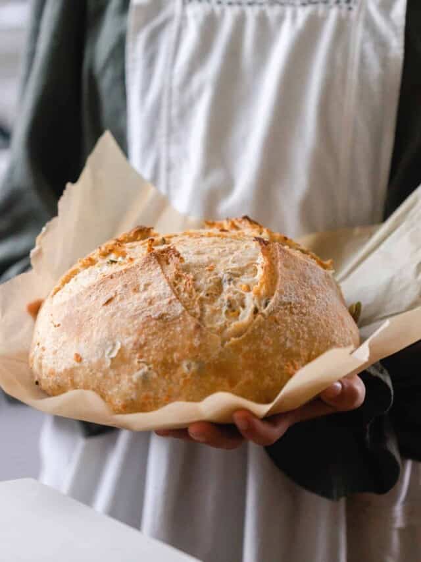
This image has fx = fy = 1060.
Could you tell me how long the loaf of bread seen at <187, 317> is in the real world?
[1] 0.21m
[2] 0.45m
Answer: 1
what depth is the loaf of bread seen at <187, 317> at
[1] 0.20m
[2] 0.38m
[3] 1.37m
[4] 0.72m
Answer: 4
